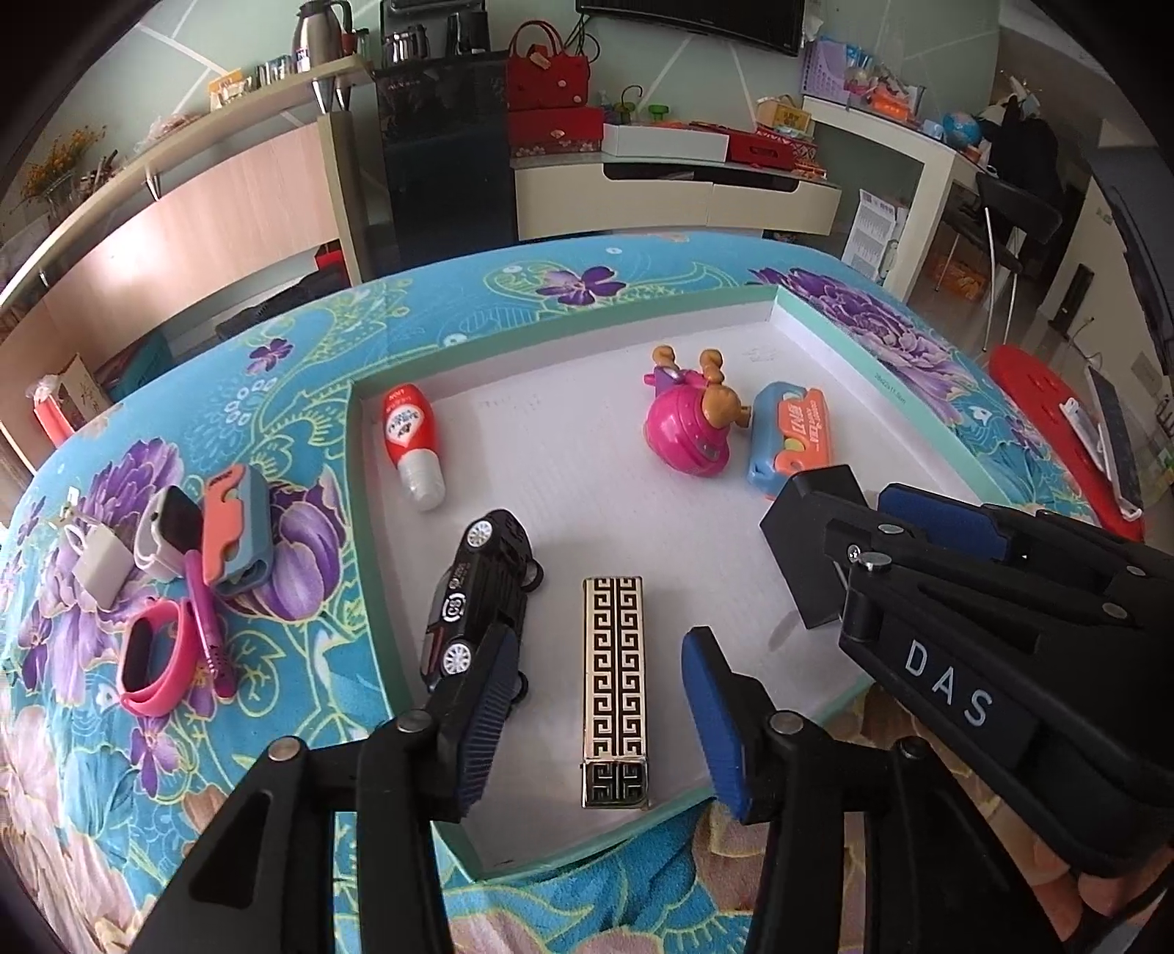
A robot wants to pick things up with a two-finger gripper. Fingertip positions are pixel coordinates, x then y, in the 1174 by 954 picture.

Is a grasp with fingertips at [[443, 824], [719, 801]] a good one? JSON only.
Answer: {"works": true}

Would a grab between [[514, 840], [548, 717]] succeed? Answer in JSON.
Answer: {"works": false, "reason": "finger_hits_object"}

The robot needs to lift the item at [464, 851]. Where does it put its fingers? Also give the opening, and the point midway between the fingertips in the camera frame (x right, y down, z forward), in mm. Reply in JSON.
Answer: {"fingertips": [[572, 758], [574, 928]], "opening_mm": 60, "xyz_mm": [-7, 102, 112]}

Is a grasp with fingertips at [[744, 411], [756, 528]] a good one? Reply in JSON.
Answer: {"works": false, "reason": "slips"}

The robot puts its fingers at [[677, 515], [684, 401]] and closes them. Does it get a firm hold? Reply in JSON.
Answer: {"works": true}

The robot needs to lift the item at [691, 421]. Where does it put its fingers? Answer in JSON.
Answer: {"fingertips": [[632, 422], [743, 447]]}

